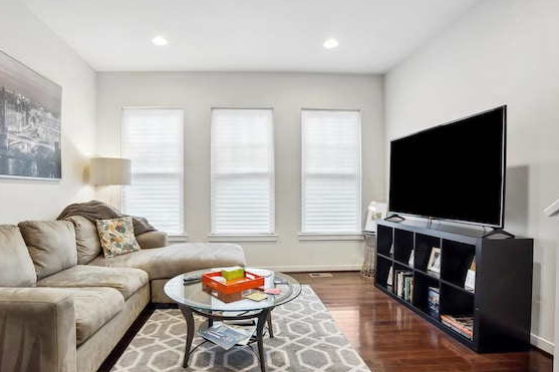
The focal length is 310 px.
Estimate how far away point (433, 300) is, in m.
2.729
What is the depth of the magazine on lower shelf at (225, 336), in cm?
210.7
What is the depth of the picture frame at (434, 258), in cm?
280.9
